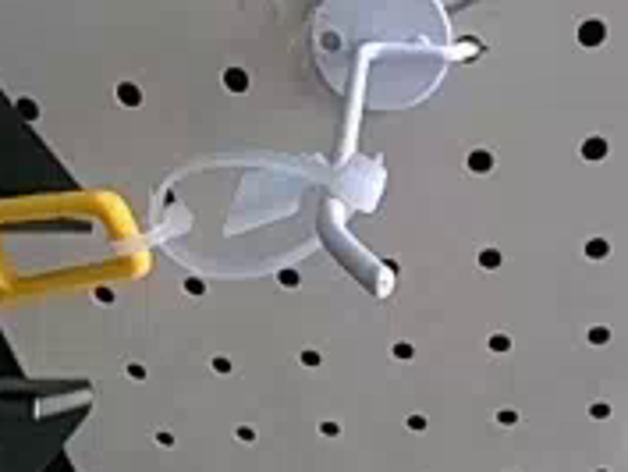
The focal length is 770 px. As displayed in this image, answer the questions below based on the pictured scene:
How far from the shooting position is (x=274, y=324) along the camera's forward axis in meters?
0.234

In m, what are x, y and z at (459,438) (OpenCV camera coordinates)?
(0.048, 0.066, 0.243)

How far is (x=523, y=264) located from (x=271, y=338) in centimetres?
8.0

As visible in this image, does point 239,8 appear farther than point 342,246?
Yes

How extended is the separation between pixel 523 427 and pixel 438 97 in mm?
111

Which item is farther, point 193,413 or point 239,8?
point 193,413

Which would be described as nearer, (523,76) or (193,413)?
(523,76)

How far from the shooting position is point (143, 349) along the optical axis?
24.8 cm

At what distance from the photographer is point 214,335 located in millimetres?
240

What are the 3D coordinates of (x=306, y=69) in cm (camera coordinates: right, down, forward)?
(-0.1, -4.1, 19.6)

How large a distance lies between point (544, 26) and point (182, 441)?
0.581 ft

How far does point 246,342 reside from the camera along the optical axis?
0.239m

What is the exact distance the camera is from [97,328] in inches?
9.72

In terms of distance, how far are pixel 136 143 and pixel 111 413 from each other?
100mm

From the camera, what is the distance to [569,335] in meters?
0.218

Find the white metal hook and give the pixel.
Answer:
[353, 133]

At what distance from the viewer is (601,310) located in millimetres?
212

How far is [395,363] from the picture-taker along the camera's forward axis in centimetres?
23.3
